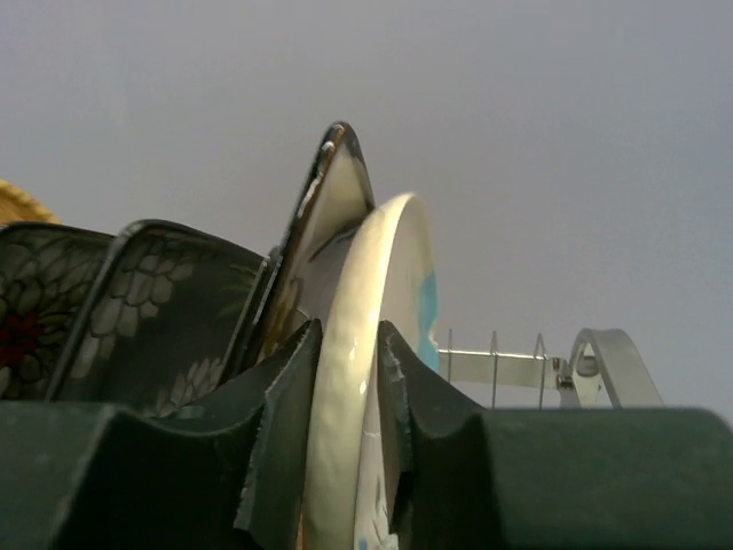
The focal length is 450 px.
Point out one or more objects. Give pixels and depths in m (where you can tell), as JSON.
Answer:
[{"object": "black plates", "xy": [149, 304], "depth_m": 0.189}, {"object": "cream-blue plate", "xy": [384, 264]}]

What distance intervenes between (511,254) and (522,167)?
7.8 centimetres

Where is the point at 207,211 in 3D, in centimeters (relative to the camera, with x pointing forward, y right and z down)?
(42.2, -15.0, -6.6)

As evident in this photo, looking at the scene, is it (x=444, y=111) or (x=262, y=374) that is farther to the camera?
(x=444, y=111)

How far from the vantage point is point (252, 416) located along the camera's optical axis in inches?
2.80

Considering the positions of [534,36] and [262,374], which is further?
[534,36]

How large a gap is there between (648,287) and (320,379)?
1.272 feet

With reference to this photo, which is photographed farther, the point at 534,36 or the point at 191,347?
the point at 534,36

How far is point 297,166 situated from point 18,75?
0.812ft

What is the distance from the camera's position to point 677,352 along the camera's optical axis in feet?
1.40

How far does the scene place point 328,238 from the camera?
145 millimetres

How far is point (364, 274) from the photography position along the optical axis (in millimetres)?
128

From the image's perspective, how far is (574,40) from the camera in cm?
31.4

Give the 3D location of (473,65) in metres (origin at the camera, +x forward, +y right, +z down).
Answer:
(0.331, 0.079, -0.160)

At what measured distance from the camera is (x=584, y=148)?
0.35 metres

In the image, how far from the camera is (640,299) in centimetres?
40.5

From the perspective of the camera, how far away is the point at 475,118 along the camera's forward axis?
1.147 ft

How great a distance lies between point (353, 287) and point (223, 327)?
0.12 m
